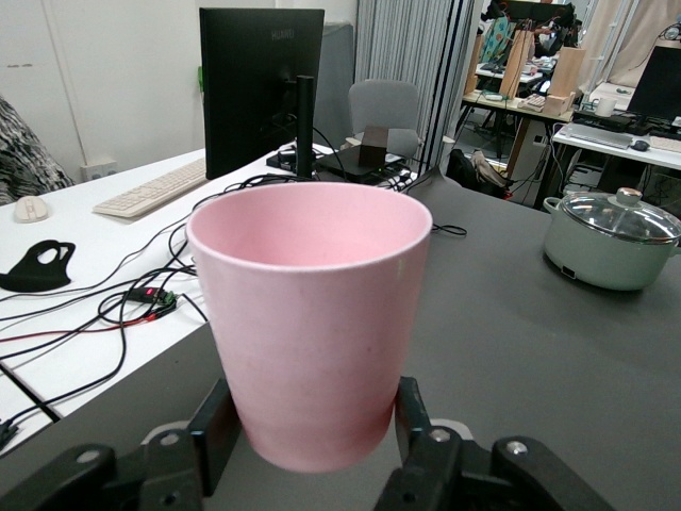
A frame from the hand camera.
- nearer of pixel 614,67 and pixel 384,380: pixel 384,380
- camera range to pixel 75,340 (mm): 656
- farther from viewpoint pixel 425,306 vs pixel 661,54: pixel 661,54
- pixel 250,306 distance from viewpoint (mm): 95
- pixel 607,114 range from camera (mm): 2189
